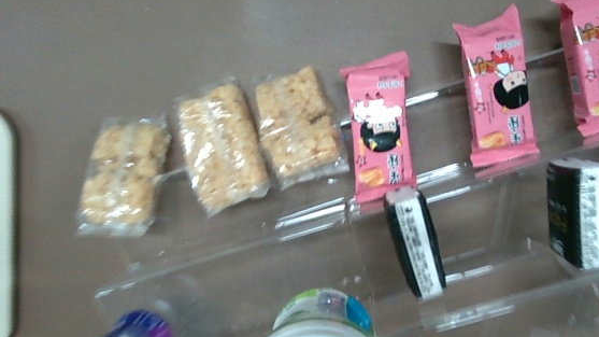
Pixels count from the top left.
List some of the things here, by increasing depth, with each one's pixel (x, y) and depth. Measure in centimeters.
black white package: [412, 230], 29.0 cm
pink snack packet: [493, 53], 33.6 cm
pink snack packet: [375, 88], 34.5 cm
wrapped rice cracker bar: [300, 140], 36.8 cm
wrapped rice cracker bar: [226, 167], 37.9 cm
wrapped rice cracker bar: [127, 158], 38.2 cm

